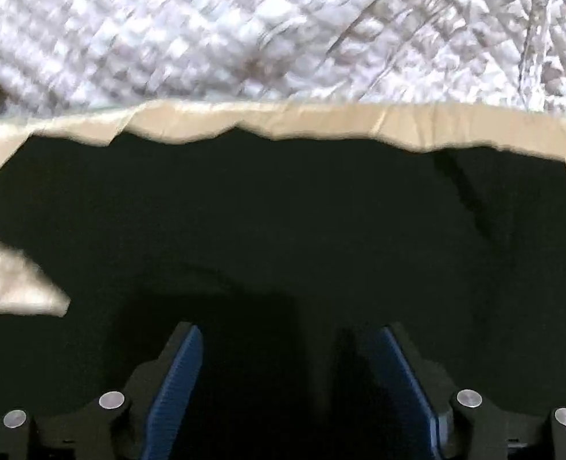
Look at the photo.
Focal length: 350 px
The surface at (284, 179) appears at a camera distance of 23 centimetres.
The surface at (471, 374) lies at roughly 13 centimetres from the camera.
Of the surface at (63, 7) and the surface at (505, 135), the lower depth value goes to the surface at (505, 135).
